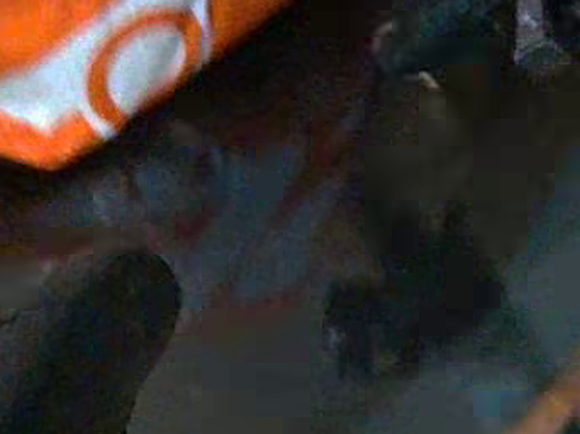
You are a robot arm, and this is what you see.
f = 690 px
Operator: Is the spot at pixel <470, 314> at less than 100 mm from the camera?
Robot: No.
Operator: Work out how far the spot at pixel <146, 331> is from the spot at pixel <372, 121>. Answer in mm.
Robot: Approx. 247 mm.
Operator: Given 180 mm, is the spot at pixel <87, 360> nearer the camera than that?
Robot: Yes.
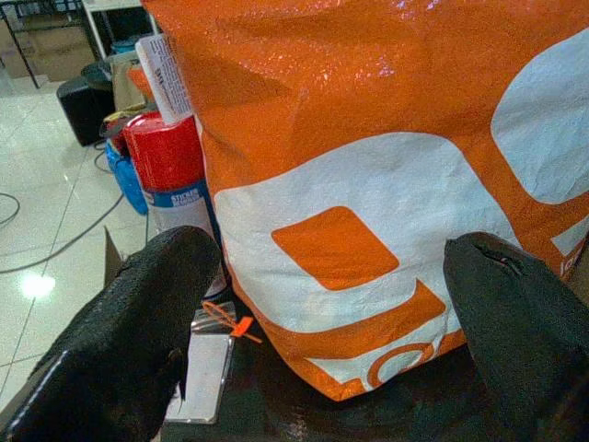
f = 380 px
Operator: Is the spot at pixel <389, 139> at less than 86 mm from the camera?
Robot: No.
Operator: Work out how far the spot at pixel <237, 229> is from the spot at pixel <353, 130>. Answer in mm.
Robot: Approx. 97 mm.
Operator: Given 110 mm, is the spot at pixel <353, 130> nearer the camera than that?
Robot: No.
